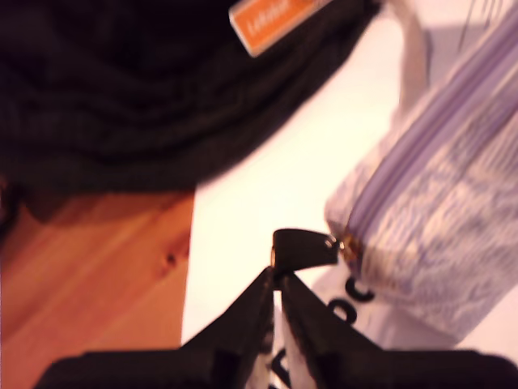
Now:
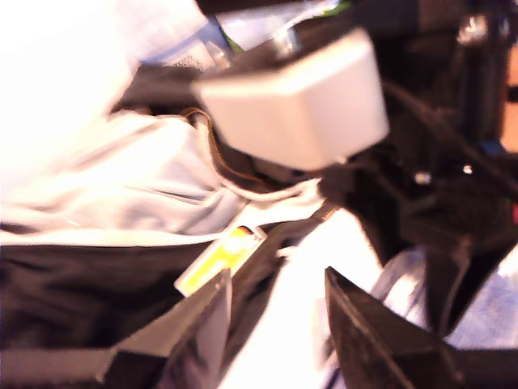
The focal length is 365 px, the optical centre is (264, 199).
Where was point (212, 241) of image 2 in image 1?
out of view
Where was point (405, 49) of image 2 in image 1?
out of view
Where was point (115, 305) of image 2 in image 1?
[150, 25]
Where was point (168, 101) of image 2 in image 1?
out of view
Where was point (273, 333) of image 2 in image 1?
[352, 88]
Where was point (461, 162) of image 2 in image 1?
out of view
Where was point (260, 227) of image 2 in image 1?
out of view
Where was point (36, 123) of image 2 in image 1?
out of view
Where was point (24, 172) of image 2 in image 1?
out of view
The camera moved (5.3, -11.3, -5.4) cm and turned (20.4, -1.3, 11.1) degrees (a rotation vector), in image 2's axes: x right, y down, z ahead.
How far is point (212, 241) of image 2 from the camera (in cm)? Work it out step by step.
Match in image 1: out of view, so can't triangulate
Estimated depth ≈ 40.4 cm
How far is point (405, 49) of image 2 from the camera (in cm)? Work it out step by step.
Match in image 1: out of view, so can't triangulate
Estimated depth ≈ 12.7 cm
